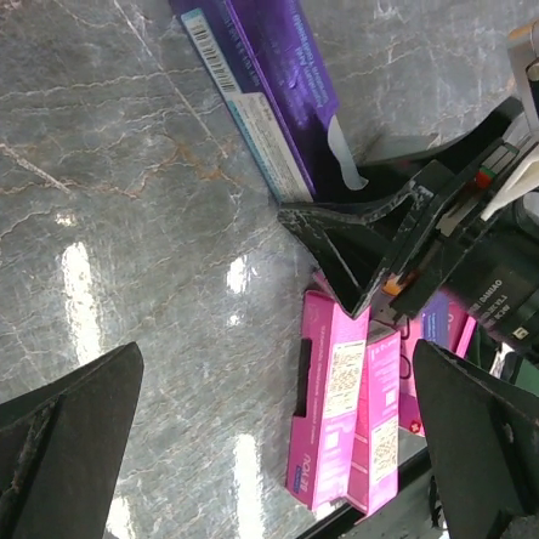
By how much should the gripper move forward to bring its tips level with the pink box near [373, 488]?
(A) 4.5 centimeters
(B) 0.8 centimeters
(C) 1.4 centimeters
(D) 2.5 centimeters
(A) 4.5 centimeters
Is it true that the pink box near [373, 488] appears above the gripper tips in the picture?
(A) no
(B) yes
(A) no
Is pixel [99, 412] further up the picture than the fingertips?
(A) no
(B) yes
(A) no
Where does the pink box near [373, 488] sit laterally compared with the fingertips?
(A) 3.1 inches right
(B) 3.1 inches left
(A) 3.1 inches right
